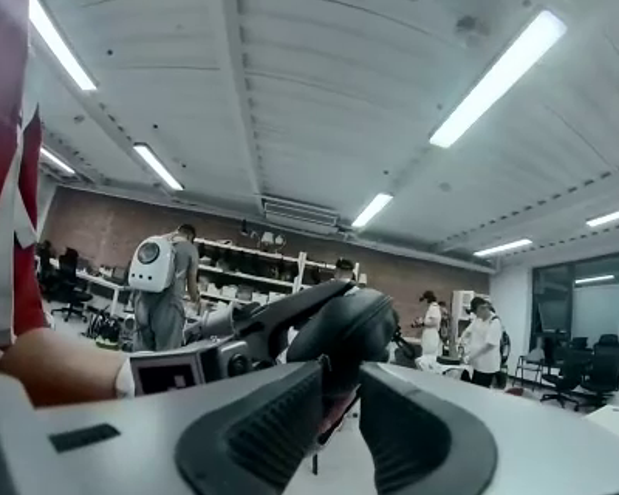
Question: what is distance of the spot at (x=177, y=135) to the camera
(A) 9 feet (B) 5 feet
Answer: A

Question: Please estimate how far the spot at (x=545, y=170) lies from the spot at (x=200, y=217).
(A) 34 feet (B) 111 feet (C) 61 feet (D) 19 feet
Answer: D

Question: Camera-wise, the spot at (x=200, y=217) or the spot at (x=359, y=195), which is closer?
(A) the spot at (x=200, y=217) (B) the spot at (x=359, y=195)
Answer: B

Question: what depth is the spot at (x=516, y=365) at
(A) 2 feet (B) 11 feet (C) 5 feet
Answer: B

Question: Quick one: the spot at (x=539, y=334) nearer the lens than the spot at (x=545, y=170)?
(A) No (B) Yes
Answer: A

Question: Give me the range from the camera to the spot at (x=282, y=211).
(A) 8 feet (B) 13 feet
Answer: B

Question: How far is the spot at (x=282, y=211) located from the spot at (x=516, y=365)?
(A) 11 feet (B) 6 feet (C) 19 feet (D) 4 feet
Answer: C

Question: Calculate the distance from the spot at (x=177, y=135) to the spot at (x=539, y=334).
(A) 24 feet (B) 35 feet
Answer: A

